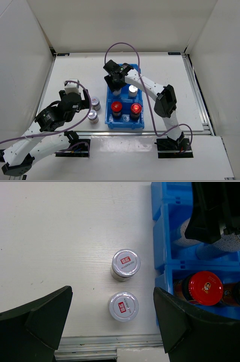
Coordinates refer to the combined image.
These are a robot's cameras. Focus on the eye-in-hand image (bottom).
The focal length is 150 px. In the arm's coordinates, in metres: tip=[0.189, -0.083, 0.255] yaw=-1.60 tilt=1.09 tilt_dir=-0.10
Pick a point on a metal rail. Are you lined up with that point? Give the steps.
Metal rail: pixel (94, 347)
Spot straight below the gripper: (104, 298)
Gap right in the picture: about -0.023 m
Gap up in the picture: about -0.123 m
Picture right, in the arm's axes = (cos(yaw), sin(yaw)) = (cos(-1.60), sin(-1.60)) = (-0.029, -1.000)
Picture up, in the arm's axes = (-sin(yaw), cos(yaw)) = (1.000, -0.029)
Move = gap right * picture right + gap up * picture up = -0.023 * (-0.029, -1.000) + (-0.123) * (1.000, -0.029) = (-0.122, 0.027) m
New position = tip + move = (0.189, -0.083) + (-0.122, 0.027) = (0.067, -0.056) m
Distance to move = sqrt((-0.122)^2 + 0.027^2) = 0.125 m
Lined up (within 0.02 m)? 0.125 >= 0.02, so no
